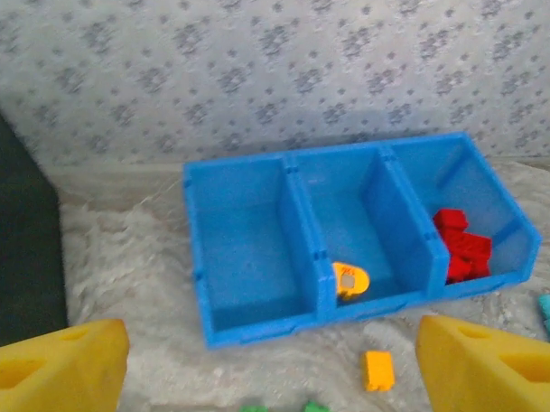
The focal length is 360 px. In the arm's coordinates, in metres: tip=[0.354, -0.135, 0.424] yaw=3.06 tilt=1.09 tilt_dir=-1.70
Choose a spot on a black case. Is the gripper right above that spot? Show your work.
Black case: at (8, 230)
Spot straight below the gripper: below the image
Gap right in the image ~ -0.248 m
Gap up in the image ~ 0.162 m
Image right, in the arm's axes = (cos(yaw), sin(yaw)) = (cos(3.06), sin(3.06)) = (-0.997, 0.082)
Image up, in the arm's axes = (-sin(yaw), cos(yaw)) = (-0.082, -0.997)
Move = gap right * image right + gap up * image up = -0.248 * (-0.997, 0.082) + 0.162 * (-0.082, -0.997) = (0.234, -0.182) m
New position = tip + move = (0.354, -0.135) + (0.234, -0.182) = (0.588, -0.317) m
Distance to move = sqrt(0.234**2 + (-0.182)**2) = 0.296 m
Lined up (within 0.02 m)? 0.296 >= 0.02, so no
